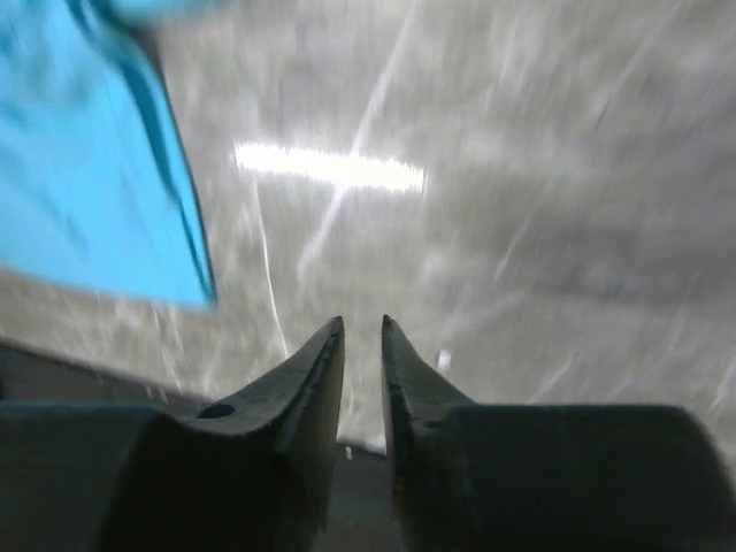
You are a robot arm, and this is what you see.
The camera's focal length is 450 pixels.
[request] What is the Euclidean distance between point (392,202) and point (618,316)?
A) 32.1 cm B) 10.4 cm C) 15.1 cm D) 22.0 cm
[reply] B)
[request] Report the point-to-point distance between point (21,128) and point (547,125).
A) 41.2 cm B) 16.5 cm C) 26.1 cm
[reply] C)
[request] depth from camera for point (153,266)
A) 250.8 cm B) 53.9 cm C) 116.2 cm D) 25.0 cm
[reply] D)
